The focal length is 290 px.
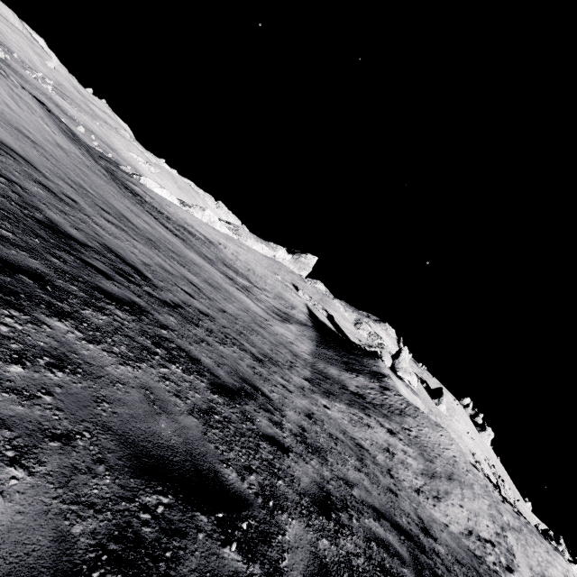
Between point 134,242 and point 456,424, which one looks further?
point 456,424

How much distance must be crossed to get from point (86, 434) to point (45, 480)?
0.44 metres

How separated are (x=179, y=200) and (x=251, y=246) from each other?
12.5 metres

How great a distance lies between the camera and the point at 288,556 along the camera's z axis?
243 centimetres

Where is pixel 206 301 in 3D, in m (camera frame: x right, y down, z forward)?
(-2.89, 0.46, 10.10)

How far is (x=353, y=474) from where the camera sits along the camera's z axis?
264 inches

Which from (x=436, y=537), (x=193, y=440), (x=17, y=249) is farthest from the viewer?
(x=436, y=537)

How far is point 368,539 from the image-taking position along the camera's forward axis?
4.11 m

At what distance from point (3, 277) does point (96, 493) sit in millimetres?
2209

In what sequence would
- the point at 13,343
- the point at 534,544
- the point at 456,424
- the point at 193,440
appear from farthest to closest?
the point at 456,424, the point at 534,544, the point at 193,440, the point at 13,343

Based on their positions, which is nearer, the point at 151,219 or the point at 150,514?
the point at 150,514

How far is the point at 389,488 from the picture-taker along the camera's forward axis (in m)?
8.27

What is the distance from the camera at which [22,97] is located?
1231cm

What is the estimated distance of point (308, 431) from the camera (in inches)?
269

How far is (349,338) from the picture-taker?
39.8m

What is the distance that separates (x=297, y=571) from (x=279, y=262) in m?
48.7

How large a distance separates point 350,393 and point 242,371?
10203mm

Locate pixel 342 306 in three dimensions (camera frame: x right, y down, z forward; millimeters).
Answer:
(9744, 3194, 52406)

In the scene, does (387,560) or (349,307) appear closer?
(387,560)

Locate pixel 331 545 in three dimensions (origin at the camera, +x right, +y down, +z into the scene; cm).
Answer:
(47, 280, 314)

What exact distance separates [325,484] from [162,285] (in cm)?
582

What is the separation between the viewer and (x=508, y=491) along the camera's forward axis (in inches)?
1754

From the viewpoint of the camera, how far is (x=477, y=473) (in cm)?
1745
